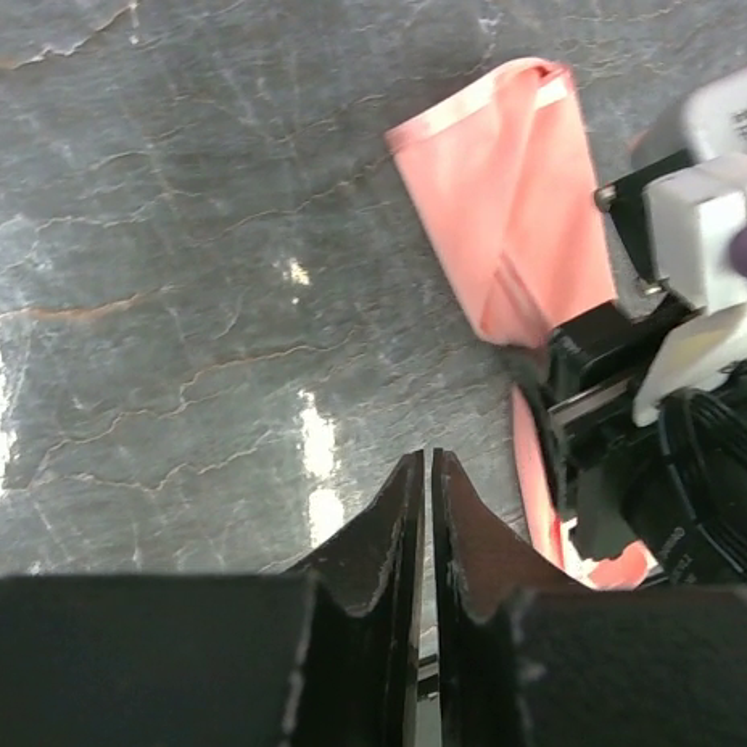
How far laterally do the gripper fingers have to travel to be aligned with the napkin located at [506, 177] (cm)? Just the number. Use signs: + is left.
-3.1
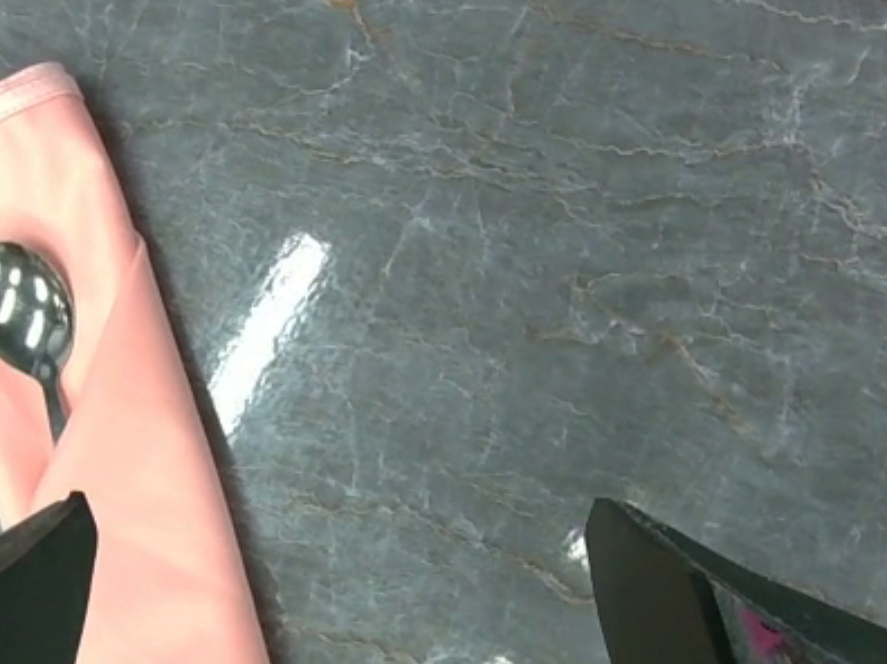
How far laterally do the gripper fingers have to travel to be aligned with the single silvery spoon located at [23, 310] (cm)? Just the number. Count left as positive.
11.1
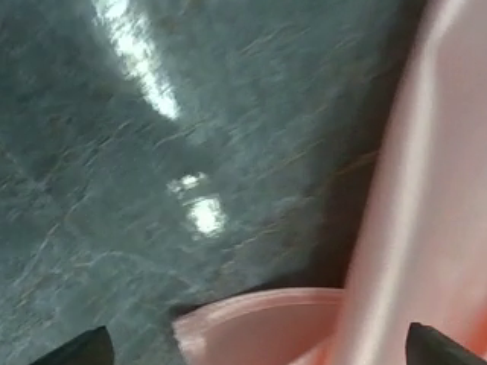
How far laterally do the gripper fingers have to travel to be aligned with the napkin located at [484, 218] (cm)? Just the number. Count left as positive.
-8.8
